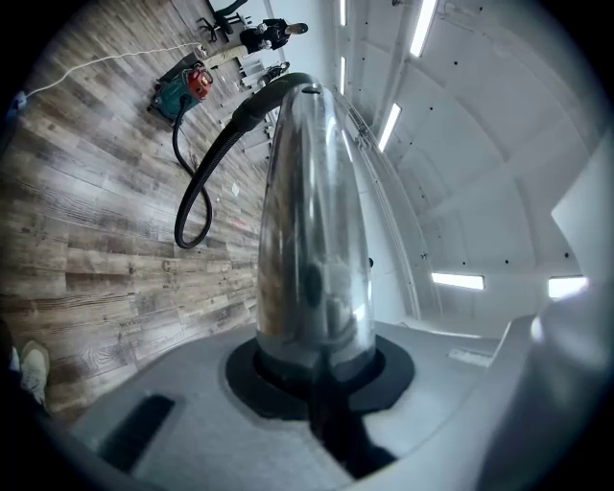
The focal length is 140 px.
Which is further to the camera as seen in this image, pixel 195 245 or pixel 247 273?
pixel 247 273

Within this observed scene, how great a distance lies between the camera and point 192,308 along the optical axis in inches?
28.35

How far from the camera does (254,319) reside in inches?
53.28

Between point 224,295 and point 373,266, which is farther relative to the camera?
point 373,266

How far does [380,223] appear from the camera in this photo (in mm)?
3792

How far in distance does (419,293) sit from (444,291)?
2.175ft

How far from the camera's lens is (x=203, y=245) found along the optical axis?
0.982 m

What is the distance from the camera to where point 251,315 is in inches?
52.36

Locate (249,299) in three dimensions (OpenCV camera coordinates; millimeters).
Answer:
(-646, 586, 1399)

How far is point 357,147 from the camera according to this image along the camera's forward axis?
13.318 ft

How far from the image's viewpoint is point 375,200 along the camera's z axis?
3884mm

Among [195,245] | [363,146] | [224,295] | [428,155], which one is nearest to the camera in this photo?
[195,245]

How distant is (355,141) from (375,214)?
2.500 metres

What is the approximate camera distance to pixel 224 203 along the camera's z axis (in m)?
1.381

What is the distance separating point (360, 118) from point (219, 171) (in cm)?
412.1

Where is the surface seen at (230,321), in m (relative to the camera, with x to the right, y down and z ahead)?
(-0.662, 0.640, 1.018)

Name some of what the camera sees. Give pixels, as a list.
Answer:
- hose (197, 191)
- vacuum cleaner (182, 88)
- chrome tube (312, 222)

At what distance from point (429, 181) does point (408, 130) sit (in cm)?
131.0
